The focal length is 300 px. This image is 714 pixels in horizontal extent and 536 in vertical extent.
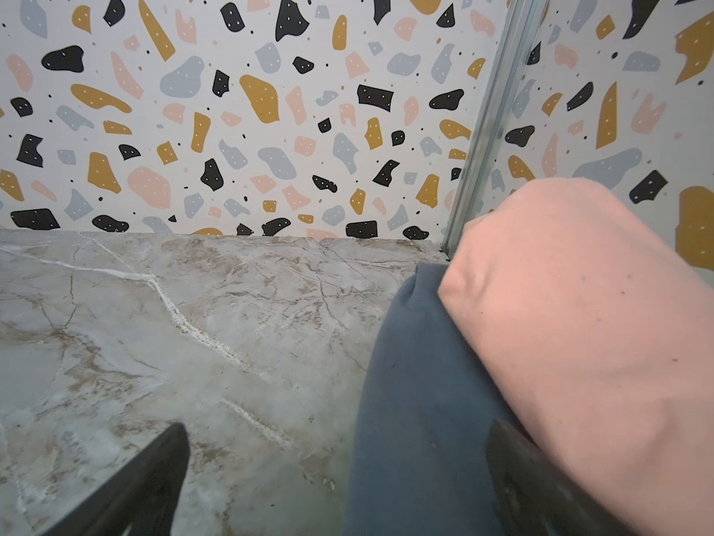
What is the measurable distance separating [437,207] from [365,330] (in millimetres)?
290

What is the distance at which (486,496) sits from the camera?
116 mm

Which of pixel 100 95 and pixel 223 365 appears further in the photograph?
pixel 100 95

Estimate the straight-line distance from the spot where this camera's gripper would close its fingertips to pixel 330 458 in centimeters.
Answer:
14.4

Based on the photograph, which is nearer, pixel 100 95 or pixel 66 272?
pixel 66 272

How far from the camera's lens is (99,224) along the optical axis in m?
0.436

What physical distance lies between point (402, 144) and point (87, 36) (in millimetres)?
418

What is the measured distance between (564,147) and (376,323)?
0.295 metres

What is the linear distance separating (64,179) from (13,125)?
7.4cm

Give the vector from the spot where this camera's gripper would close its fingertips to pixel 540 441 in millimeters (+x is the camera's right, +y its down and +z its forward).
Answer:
(74, 10, 22)

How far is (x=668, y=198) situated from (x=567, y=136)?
0.415 feet

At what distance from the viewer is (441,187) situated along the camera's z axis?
1.686 ft

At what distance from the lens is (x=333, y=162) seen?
0.460 meters

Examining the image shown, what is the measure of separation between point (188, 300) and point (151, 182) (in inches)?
8.47

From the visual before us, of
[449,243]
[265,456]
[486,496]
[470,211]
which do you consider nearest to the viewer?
[486,496]

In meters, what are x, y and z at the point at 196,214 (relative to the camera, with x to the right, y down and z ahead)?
(-0.255, -0.079, 0.459)

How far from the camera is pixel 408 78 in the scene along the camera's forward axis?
0.423 meters

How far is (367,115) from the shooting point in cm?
43.6

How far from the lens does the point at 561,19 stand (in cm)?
37.0

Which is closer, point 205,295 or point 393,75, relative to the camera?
point 205,295

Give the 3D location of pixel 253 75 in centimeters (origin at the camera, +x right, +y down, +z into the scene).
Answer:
(-13.7, -23.7, 38.5)

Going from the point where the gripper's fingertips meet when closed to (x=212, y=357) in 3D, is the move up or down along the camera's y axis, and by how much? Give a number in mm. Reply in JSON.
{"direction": "down", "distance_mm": 27}

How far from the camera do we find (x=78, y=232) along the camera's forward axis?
1.330ft

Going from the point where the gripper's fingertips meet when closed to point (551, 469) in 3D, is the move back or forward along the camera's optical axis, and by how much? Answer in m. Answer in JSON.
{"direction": "back", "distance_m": 0.019}

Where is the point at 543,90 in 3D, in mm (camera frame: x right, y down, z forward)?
(235, -211, 395)

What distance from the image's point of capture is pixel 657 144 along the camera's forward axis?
0.286m

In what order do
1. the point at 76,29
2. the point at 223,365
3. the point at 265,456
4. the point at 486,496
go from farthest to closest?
the point at 76,29 → the point at 223,365 → the point at 265,456 → the point at 486,496
